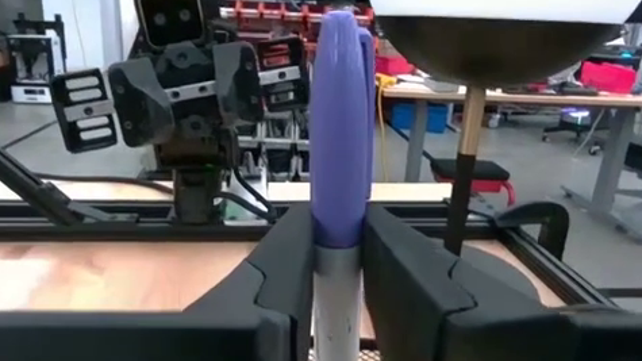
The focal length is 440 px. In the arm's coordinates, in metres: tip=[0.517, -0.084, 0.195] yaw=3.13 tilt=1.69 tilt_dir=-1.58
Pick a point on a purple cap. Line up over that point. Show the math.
Purple cap: at (342, 131)
Going straight down, the gripper lands at: (333, 219)
Error right in the image ≈ -0.001 m
Error up in the image ≈ -0.013 m, after correcting for the viewing angle (in raw pixels, the point is above the landing spot)
Image right, in the arm's axes = (cos(yaw), sin(yaw)) = (cos(3.13), sin(3.13)) = (-1.000, 0.012)
Image up, in the arm's axes = (-sin(yaw), cos(yaw)) = (-0.012, -1.000)
Move = error right × image right + error up × image up = -0.001 × (-1.000, 0.012) + (-0.013) × (-0.012, -1.000) = (0.001, 0.013) m
Goal = tip + move = (0.517, -0.084) + (0.001, 0.013) = (0.518, -0.071) m
Distance to move = √(0.001² + 0.013²) = 0.013 m
Already lined up (within 0.02 m)? 0.013 < 0.02, so yes
